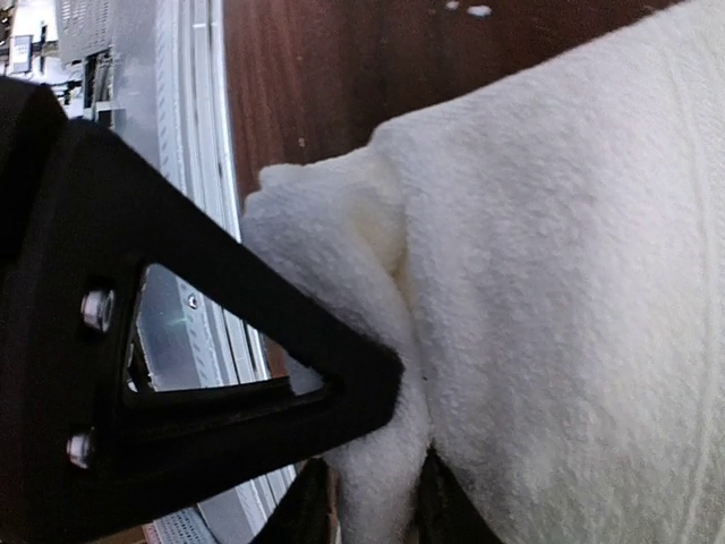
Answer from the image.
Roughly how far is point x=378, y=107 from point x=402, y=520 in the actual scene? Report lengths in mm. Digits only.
100
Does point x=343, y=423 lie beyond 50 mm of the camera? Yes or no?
Yes
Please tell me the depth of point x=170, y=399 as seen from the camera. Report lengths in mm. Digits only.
71
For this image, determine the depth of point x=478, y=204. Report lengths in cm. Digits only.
7.1
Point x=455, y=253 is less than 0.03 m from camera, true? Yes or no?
No
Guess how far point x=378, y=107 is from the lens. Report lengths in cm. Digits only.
8.9
